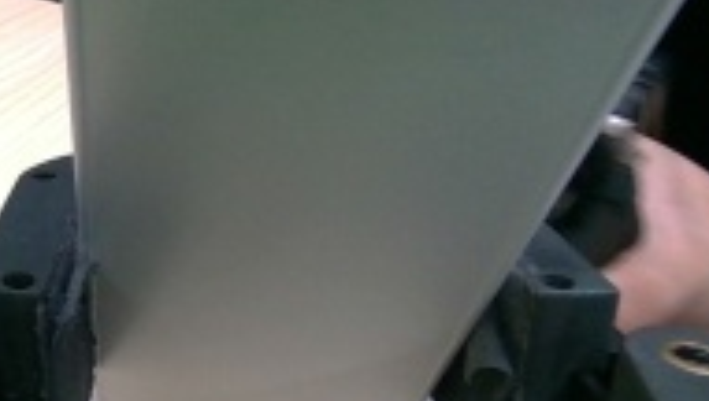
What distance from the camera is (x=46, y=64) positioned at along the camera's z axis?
1.687ft

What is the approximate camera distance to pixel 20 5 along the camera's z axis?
59.3 centimetres

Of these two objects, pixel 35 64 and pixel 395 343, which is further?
pixel 35 64

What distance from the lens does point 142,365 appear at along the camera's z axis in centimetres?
9.4

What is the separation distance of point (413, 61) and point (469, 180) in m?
0.014

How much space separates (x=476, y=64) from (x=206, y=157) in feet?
0.079

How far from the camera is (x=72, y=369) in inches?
3.17

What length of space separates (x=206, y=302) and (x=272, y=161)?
0.073ft

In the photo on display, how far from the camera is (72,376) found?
0.081 m

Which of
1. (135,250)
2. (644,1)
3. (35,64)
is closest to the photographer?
(644,1)

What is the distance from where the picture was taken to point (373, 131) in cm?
6.8

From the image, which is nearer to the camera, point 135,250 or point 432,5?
point 432,5

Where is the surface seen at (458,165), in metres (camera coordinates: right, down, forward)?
(0.008, -0.003, 0.071)

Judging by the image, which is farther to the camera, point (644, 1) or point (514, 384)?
point (514, 384)

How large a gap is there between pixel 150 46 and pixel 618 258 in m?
0.228

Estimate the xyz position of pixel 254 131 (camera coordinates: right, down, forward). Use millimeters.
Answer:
(-9, -6, 68)

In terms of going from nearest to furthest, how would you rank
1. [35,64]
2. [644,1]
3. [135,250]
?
[644,1]
[135,250]
[35,64]

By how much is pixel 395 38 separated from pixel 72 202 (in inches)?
1.79

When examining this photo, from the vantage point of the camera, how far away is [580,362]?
0.085 metres

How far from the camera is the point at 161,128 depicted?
0.224ft

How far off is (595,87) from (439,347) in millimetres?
36

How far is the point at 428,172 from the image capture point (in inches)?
2.81

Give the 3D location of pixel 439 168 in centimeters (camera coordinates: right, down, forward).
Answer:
(0.7, -0.3, 7.1)
